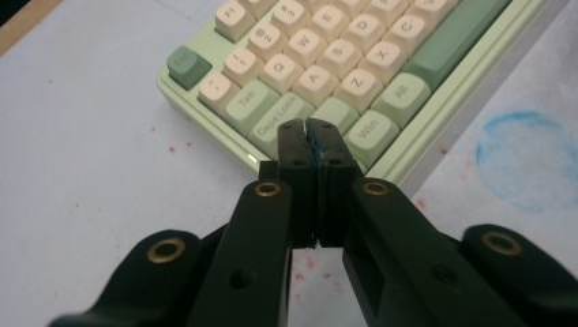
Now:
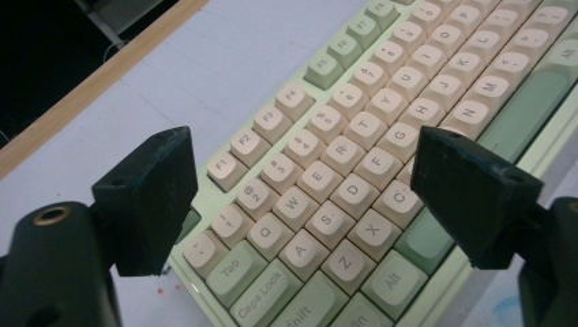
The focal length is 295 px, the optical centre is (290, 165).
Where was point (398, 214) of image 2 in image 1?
[406, 40]
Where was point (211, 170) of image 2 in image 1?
[221, 19]
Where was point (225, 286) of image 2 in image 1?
[242, 113]
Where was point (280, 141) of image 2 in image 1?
out of view
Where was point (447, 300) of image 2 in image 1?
[448, 109]
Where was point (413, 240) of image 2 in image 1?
[422, 58]
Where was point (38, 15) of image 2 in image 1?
out of view
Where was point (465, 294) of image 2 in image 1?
[461, 119]
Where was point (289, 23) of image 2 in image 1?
out of view
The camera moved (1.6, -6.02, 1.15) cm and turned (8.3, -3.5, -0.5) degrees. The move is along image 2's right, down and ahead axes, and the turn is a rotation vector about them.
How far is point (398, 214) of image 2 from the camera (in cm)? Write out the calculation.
In image 1: (406, 40)
Lens distortion: small
Without the rotation = (406, 40) rotated by (-8.3, 3.5, 0.5) degrees = (422, 86)
Shift in y = 86 - 214 = -128 px
Pixels from centre = 86 - 165 = -79 px
Depth = (focal length * move down - pixels from centre * move ahead) / shift = (295 * (-6.02) - (-79) * 1.15) / (-128) = (-1775.9 - (-90.85)) / (-128) = -1685.05 / (-128) = 13.2 cm
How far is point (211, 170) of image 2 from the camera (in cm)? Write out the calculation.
In image 1: (221, 19)
Lens distortion: small
Without the rotation = (221, 19) rotated by (-8.3, 3.5, 0.5) degrees = (244, 70)
Shift in y = 70 - 170 = -100 px
Pixels from centre = 70 - 165 = -95 px
Depth = (focal length * move down - pixels from centre * move ahead) / shift = (295 * (-6.02) - (-95) * 1.15) / (-100) = (-1775.9 - (-109.25)) / (-100) = -1666.65 / (-100) = 16.7 cm
